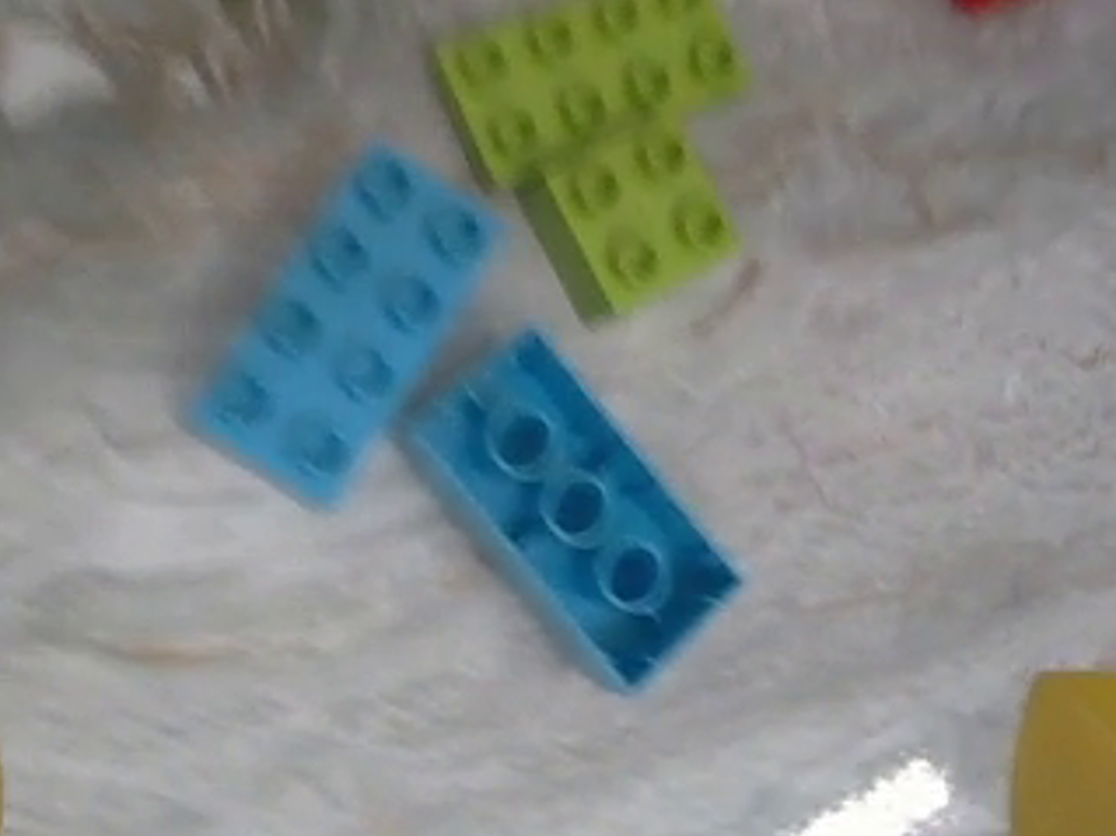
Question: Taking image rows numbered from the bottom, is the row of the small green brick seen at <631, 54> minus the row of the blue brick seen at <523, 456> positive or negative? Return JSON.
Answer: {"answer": "positive"}

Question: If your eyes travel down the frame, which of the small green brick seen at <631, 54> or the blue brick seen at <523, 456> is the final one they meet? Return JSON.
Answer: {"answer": "the blue brick"}

